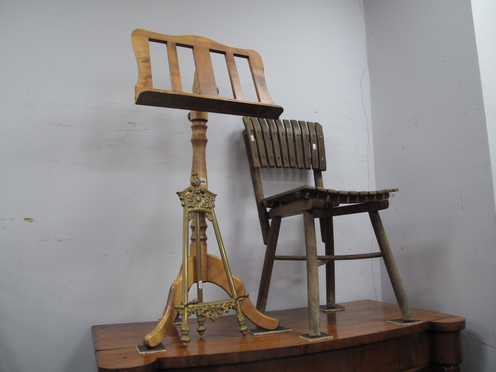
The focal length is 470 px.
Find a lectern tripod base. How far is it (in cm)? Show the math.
Location: (212, 278)
Edges: (145, 337), (245, 291)
Apparent size = √((245 − 145)² + (337 − 291)²) = 110 px
Physical size ≈ 31.6 cm
Depth = focal length × physical size / apparent size = 470 × 31.6 / 110 = 135.0 cm
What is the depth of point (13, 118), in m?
1.565
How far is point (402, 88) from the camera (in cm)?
201.8
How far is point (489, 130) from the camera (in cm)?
160.8
